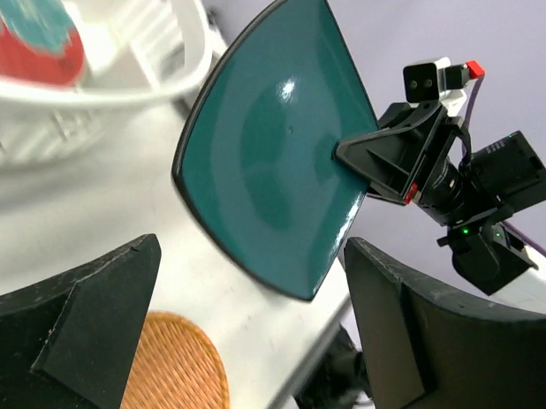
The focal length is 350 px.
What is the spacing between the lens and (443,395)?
7.3 cm

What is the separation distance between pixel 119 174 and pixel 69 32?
0.180m

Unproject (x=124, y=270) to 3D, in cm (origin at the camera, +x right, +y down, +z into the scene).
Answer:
(-4.9, 2.2, 11.3)

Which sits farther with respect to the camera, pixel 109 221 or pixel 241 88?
pixel 109 221

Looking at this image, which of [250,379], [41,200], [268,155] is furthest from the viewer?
[250,379]

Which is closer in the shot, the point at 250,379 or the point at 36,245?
the point at 36,245

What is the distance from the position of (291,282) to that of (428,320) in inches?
7.06

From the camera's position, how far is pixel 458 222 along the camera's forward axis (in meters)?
0.380

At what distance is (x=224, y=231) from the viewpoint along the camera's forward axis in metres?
0.199

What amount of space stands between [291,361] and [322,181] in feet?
1.195

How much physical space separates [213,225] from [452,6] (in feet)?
2.179

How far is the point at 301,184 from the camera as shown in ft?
0.816

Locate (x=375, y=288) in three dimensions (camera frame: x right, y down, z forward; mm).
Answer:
(32, 26, 110)

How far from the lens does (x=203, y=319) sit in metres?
0.437

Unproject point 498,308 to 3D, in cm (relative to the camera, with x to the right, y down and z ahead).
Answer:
(4.8, 2.2, 7.4)

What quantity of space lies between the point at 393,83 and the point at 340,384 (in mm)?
560

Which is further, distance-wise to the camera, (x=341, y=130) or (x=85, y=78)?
(x=85, y=78)

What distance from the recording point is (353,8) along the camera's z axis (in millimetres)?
697

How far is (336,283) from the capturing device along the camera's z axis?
2.378 ft

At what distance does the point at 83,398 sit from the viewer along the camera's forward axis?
89mm

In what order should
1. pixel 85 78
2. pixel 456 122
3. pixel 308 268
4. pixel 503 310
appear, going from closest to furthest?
pixel 503 310, pixel 308 268, pixel 456 122, pixel 85 78

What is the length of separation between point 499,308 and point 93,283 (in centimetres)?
9.9

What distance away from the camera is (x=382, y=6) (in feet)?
2.208
